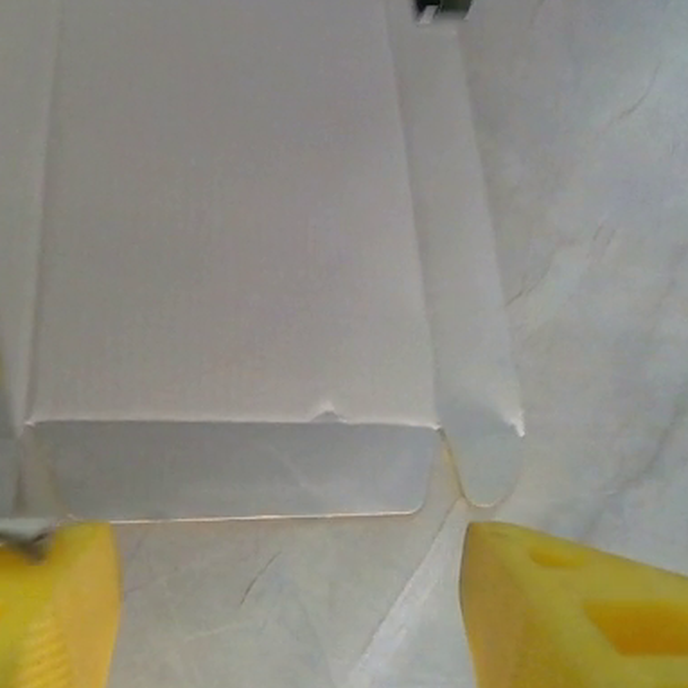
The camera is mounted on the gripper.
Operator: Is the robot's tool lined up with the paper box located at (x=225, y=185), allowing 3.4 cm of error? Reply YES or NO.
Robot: YES.
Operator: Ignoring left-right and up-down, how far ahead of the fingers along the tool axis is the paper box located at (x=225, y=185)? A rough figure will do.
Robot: 7 in.
